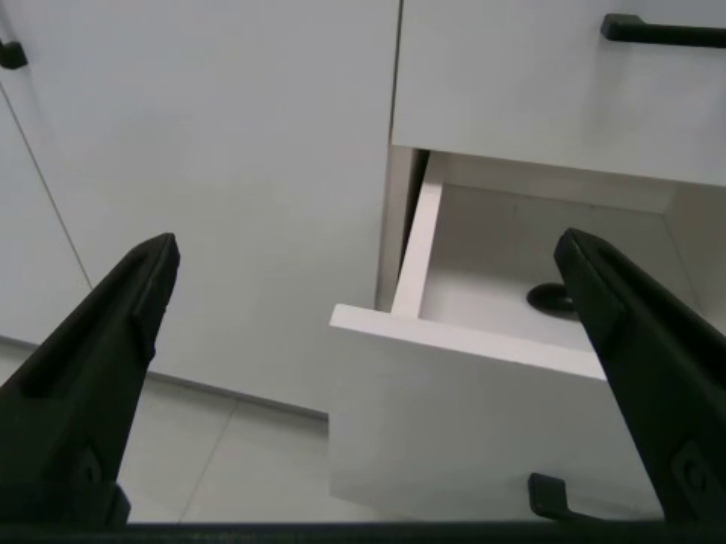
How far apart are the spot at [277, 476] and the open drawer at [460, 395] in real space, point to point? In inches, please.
20.8in
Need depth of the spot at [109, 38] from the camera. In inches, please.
16.5in
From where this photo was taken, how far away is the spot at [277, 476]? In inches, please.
28.5in
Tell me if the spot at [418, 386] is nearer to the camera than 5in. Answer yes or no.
no
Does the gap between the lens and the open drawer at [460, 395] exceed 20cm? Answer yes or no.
yes
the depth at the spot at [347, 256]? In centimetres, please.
51.1cm
